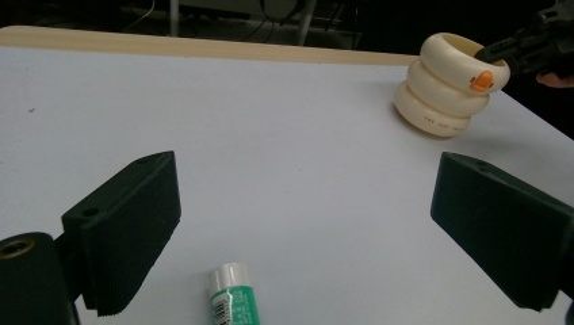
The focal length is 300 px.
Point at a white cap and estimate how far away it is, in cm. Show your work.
Location: (228, 275)
Edges: (209, 282), (247, 271)
Span in the image = √((247 - 209)² + (282 - 271)²) = 40 px
Actual span ≈ 2.2 cm
Distance from the camera = focal length × actual span / span in the image = 300 × 2.2 / 40 = 16.5 cm
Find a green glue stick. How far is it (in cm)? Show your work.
Location: (233, 308)
Edges: (212, 300), (252, 292)
Span in the image = √((252 - 212)² + (300 - 292)²) = 41 px
Actual span ≈ 2.2 cm
Distance from the camera = focal length × actual span / span in the image = 300 × 2.2 / 41 = 16.1 cm
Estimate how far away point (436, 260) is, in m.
0.242
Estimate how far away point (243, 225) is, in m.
0.219
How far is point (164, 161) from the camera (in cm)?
8.4
